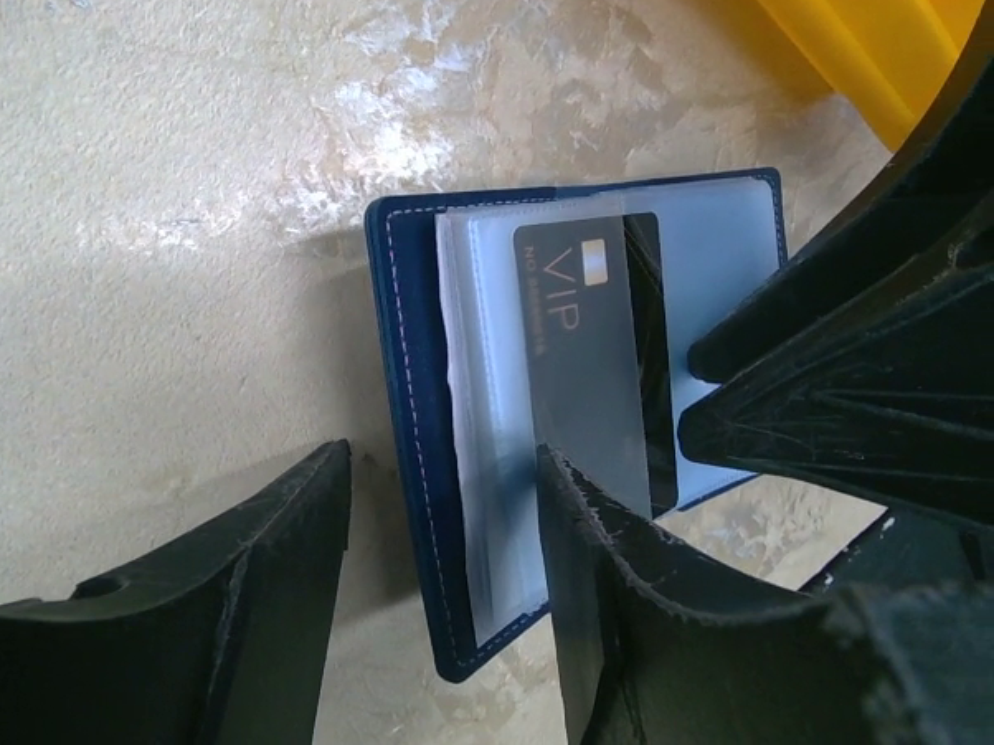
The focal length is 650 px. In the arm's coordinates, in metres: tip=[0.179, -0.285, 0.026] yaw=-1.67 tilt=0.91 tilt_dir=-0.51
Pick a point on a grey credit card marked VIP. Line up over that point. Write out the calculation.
Grey credit card marked VIP: pixel (573, 283)
Where the gripper would land: (440, 460)
Error right in the picture ≈ 0.031 m
Error up in the picture ≈ 0.042 m
Picture right, in the arm's axes = (cos(yaw), sin(yaw)) = (cos(-1.67), sin(-1.67)) = (-0.099, -0.995)
Picture up, in the arm's axes = (-sin(yaw), cos(yaw)) = (0.995, -0.099)
Move = error right · picture right + error up · picture up = 0.031 · (-0.099, -0.995) + 0.042 · (0.995, -0.099) = (0.039, -0.035) m
Target = tip + move = (0.179, -0.285) + (0.039, -0.035) = (0.218, -0.320) m
Length of the move = √(0.039² + (-0.035)²) = 0.052 m
Lined up already (within 0.02 m)? 0.052 ≥ 0.02, so no
